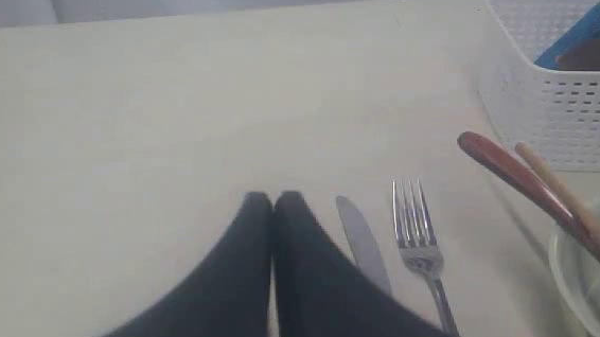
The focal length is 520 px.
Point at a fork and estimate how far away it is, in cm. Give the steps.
Position in the image: (417, 235)
Endpoints: (405, 264), (441, 253)
Span in the image = √((441 - 405)² + (264 - 253)²) = 38 px
Physical span ≈ 2.5 cm
Depth = focal length · physical span / span in the image = 520 · 2.5 / 38 = 34.2 cm
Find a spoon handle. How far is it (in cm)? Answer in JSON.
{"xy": [512, 177], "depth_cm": 30.4}
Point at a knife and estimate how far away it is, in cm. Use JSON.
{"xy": [362, 241], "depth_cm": 35.2}
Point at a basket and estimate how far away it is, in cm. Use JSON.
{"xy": [544, 103], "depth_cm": 37.9}
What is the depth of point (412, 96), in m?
0.50
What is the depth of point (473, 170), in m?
0.41
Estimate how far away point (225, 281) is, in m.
0.08
